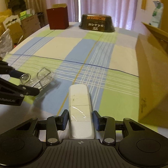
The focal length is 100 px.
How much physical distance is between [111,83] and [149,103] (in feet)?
0.36

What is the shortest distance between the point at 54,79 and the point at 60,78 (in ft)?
0.06

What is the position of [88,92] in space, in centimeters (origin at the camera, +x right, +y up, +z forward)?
(0.7, -1.5, 16.4)

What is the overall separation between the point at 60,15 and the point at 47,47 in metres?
0.24

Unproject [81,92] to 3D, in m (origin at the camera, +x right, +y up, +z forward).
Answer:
(-0.004, -0.015, 0.163)

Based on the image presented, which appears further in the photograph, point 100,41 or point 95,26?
point 95,26

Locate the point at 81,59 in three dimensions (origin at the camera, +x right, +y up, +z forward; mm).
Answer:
(-8, 78, 300)

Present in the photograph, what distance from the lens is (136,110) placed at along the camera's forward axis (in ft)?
0.61

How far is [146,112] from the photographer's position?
0.473 ft

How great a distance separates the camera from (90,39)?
1.300 ft

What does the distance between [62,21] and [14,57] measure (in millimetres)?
321

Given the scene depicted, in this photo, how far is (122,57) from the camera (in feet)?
1.02

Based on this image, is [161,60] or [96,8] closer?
[161,60]

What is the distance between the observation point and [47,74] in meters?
0.21

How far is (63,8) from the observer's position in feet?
1.29

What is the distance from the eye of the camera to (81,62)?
290 millimetres

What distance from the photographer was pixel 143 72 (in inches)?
8.39

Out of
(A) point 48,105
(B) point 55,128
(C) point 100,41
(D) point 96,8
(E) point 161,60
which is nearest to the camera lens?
(B) point 55,128

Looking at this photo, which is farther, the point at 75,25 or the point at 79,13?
the point at 79,13

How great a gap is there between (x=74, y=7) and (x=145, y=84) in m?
1.53

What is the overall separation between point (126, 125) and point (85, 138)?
6.6 cm

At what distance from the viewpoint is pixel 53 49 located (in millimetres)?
347

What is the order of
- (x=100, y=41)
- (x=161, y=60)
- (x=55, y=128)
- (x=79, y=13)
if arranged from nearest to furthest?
(x=55, y=128)
(x=161, y=60)
(x=100, y=41)
(x=79, y=13)
